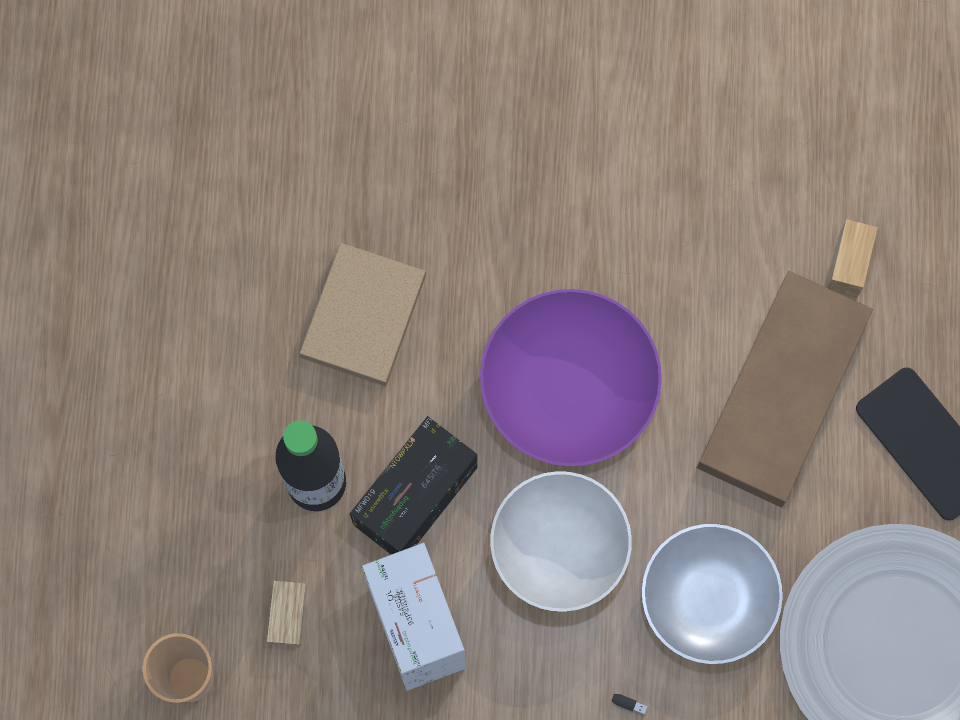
Euclidean distance the bowl seen at (712, 593) to the box seen at (785, 389): 0.22 meters
the box seen at (785, 389) camera distance: 2.36 meters
the spot at pixel (888, 405) camera depth: 2.39 meters
